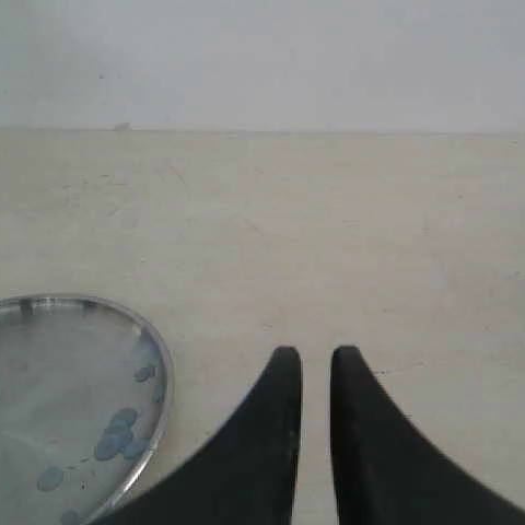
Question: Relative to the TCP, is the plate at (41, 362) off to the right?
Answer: No

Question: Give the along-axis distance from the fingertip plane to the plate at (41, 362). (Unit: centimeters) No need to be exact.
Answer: 20cm

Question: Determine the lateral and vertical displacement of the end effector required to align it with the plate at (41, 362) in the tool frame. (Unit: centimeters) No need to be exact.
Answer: 18cm left, 12cm down

